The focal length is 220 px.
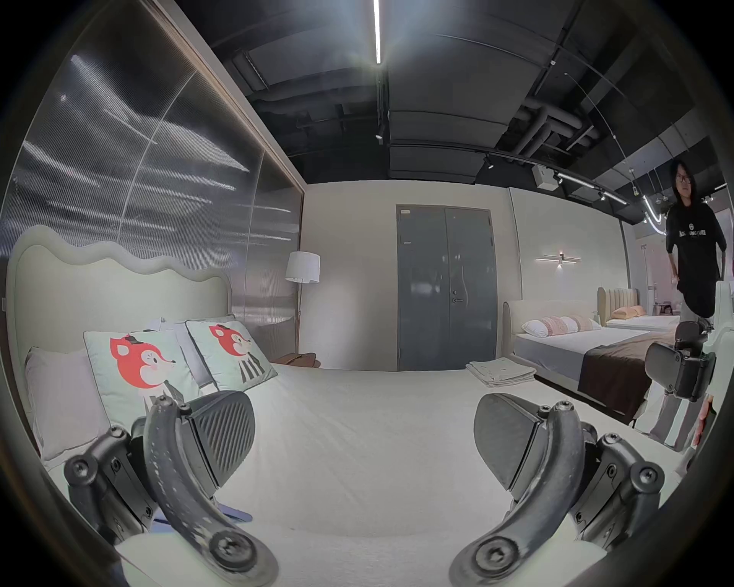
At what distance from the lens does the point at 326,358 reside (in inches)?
113.49

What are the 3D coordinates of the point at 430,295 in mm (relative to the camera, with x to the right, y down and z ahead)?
(844, 38, 2848)

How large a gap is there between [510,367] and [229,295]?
193.4 centimetres

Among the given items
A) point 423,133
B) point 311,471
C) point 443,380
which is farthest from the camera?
point 423,133

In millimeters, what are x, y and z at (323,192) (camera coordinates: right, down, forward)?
(-681, -1542, 3065)

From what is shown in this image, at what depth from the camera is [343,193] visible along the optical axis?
3035 millimetres

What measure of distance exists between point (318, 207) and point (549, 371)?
11.909 feet

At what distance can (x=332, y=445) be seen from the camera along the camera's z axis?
0.52m

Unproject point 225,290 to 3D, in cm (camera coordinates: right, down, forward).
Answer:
(-104.5, -2.2, 137.8)

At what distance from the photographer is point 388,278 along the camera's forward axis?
9.520ft

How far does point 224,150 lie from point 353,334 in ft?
8.40

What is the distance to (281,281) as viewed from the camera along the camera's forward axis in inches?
97.15

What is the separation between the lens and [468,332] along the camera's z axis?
2778mm

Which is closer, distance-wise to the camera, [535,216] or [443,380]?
[443,380]

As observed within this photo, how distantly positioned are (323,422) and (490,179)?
385.5cm

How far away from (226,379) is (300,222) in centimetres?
271.7

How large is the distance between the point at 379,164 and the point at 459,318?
102.99 inches

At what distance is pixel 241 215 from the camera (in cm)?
163.3

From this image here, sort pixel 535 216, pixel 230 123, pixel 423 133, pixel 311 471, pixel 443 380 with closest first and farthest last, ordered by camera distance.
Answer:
1. pixel 311 471
2. pixel 443 380
3. pixel 230 123
4. pixel 423 133
5. pixel 535 216

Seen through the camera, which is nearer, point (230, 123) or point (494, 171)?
point (230, 123)

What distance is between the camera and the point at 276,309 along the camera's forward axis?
2.31 metres

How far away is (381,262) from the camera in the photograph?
292.2cm

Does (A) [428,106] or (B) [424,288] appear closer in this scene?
(A) [428,106]
